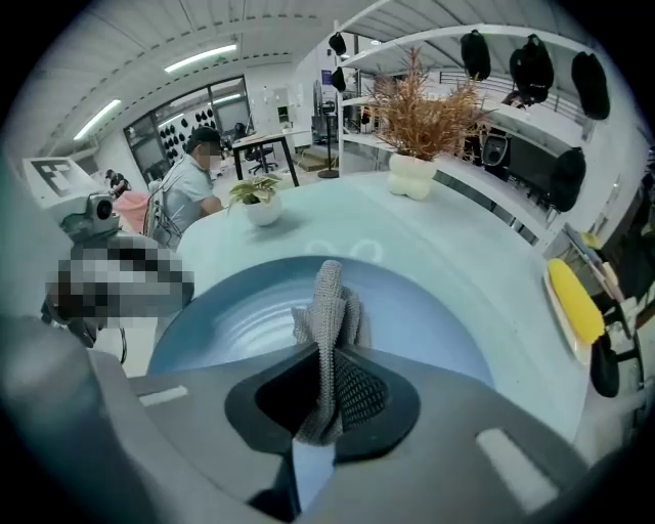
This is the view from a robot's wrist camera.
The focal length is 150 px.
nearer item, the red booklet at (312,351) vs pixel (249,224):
not visible
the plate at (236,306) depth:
129mm
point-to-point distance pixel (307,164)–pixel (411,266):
2983mm
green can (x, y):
no green can in this image
